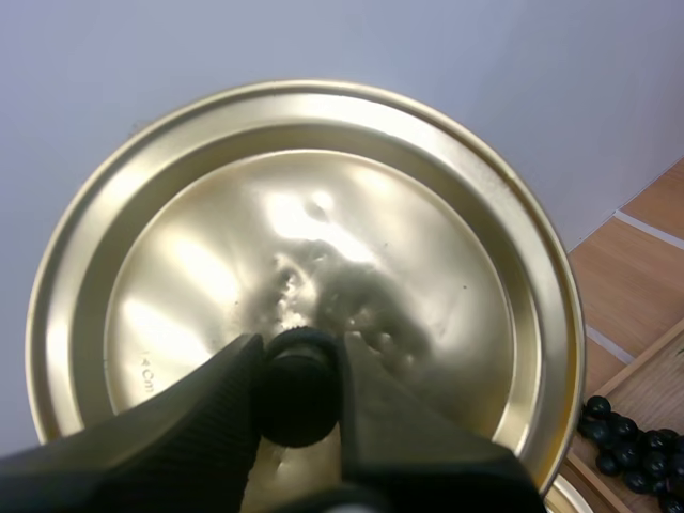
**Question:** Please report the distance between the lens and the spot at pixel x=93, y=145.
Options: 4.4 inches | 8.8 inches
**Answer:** 8.8 inches

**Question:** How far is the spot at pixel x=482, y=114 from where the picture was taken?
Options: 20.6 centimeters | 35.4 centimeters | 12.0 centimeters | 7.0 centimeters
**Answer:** 35.4 centimeters

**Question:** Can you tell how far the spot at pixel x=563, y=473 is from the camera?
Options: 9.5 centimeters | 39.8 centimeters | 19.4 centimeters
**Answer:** 39.8 centimeters

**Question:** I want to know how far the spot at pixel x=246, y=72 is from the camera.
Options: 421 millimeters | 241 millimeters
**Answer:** 241 millimeters

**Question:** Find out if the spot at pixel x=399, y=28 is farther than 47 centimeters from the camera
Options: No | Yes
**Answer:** No

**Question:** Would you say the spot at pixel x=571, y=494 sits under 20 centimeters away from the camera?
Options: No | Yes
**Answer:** No

